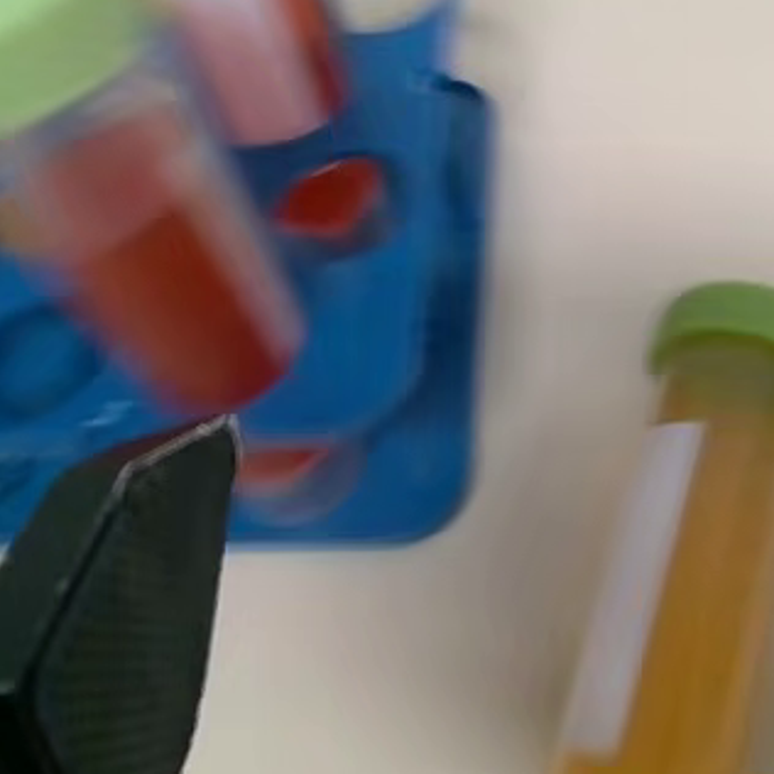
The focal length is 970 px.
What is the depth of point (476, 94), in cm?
25.0
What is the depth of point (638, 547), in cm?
15.8
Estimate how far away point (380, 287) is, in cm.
17.2
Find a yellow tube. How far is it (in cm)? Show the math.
Position in the image: (684, 544)
Edge pixels: (611, 557), (768, 595)
Span in pixels = sqrt((768 - 611)^2 + (595 - 557)^2) = 162 px
True span ≈ 2.5 cm
Distance from the camera = focal length * true span / span in pixels = 970 * 2.5 / 162 = 15.0 cm
